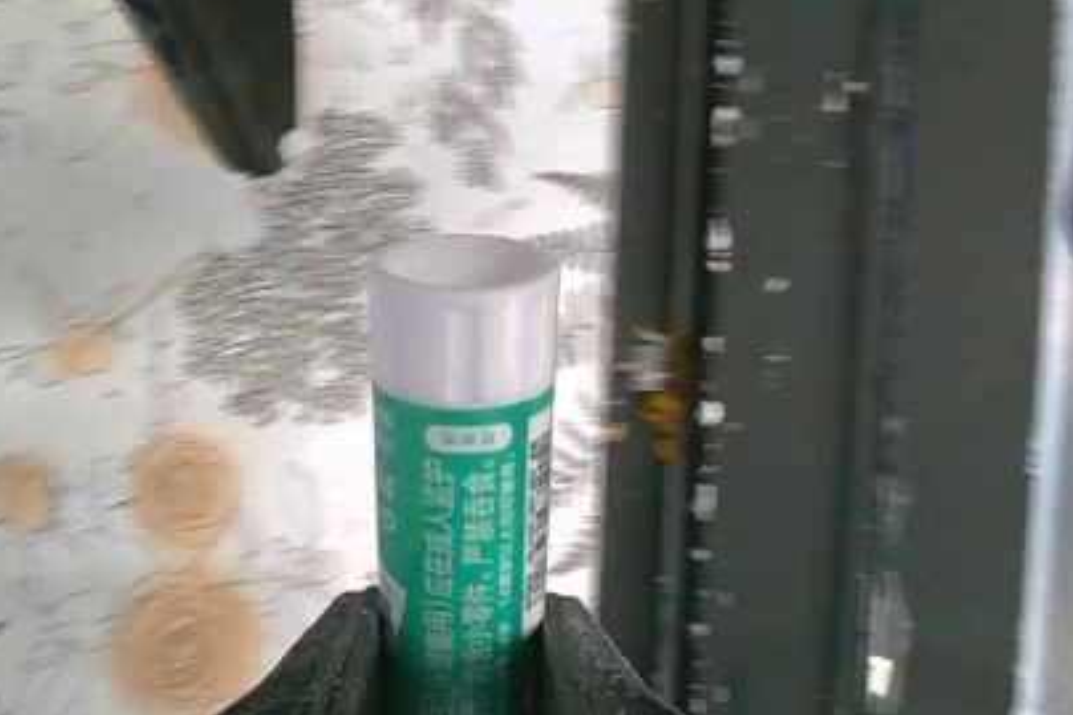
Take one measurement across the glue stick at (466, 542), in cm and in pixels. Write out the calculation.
Actual size ≈ 1.9 cm
Edges: (378, 542), (545, 542)
Size in pixels = 545 - 378 = 167 px
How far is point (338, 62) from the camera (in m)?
0.30
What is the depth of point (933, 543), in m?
0.36
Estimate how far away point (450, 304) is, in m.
0.11
